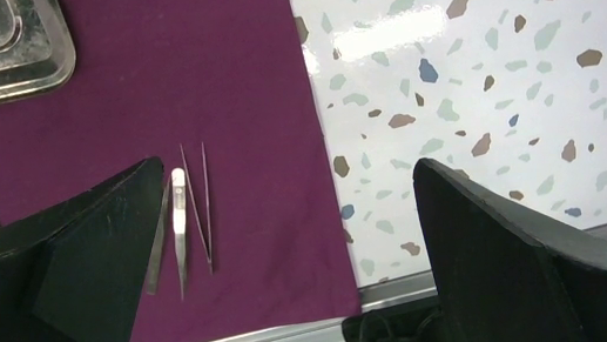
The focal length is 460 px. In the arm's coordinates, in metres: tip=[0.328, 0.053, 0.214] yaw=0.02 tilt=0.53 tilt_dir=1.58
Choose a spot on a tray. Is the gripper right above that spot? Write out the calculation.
Tray: at (2, 19)
Where the gripper would land: (290, 44)
Offset right in the picture ≈ -0.207 m
Offset up in the picture ≈ 0.021 m
Picture right, in the arm's axes = (cos(yaw), sin(yaw)) = (cos(0.02), sin(0.02)) = (1.000, 0.020)
Picture up, in the arm's axes = (-sin(yaw), cos(yaw)) = (-0.020, 1.000)
Move = offset right * picture right + offset up * picture up = -0.207 * (1.000, 0.020) + 0.021 * (-0.020, 1.000) = (-0.207, 0.017) m
New position = tip + move = (0.328, 0.053) + (-0.207, 0.017) = (0.121, 0.070) m
Length of the move = sqrt((-0.207)^2 + 0.017^2) = 0.208 m
Lined up (within 0.02 m)? 0.208 >= 0.02, so no
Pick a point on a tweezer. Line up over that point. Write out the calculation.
Tweezer: at (177, 176)
Where the gripper would land: (290, 44)
Offset right in the picture ≈ -0.093 m
Offset up in the picture ≈ -0.109 m
Picture right, in the arm's axes = (cos(yaw), sin(yaw)) = (cos(0.02), sin(0.02)) = (1.000, 0.020)
Picture up, in the arm's axes = (-sin(yaw), cos(yaw)) = (-0.020, 1.000)
Move = offset right * picture right + offset up * picture up = -0.093 * (1.000, 0.020) + (-0.109) * (-0.020, 1.000) = (-0.091, -0.111) m
New position = tip + move = (0.328, 0.053) + (-0.091, -0.111) = (0.237, -0.058) m
Length of the move = sqrt((-0.091)^2 + (-0.111)^2) = 0.144 m
Lined up before the move (within 0.02 m)? 0.144 >= 0.02, so no
